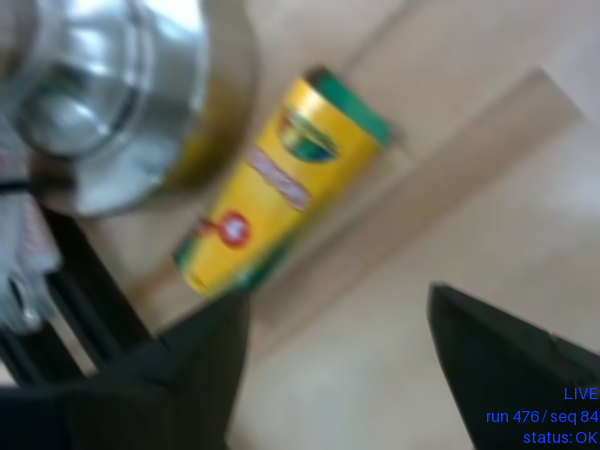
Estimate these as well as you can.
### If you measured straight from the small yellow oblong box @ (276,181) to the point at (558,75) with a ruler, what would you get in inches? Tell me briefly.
Best guess: 4.1 inches.

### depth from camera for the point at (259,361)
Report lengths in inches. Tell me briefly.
The point at (259,361) sits about 7.4 inches away.

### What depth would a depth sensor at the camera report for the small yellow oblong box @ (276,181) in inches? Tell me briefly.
Around 6.2 inches.

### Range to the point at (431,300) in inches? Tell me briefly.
4.2 inches, roughly.

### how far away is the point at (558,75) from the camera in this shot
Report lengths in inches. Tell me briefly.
Maybe 5.4 inches.

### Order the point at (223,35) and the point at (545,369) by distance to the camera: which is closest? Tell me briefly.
the point at (545,369)

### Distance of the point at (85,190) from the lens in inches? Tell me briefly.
Estimated at 6.0 inches.

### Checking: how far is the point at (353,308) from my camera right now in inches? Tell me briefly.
The depth is 6.7 inches.

